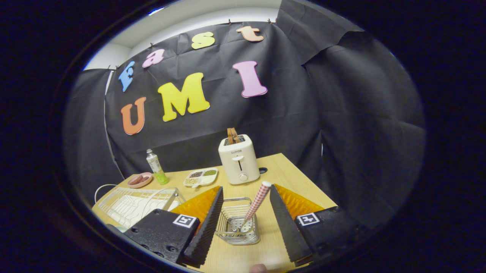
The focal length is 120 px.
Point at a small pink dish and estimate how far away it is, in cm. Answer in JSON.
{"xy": [145, 174], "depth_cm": 57.1}
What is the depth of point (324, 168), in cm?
75.9
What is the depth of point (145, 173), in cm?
59.6
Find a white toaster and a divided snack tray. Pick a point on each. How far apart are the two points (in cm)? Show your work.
White toaster: at (237, 154), depth ≈ 39.4 cm
Divided snack tray: at (205, 180), depth ≈ 47.5 cm
Gap across the image ≈ 20.6 cm
Depth gap = 47.5 − 39.4 = 8.1 cm
Distance = √(gap across the image² + depth gap²) = √(20.6² + 8.1²) = 22.1 cm
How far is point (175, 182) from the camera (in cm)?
50.4
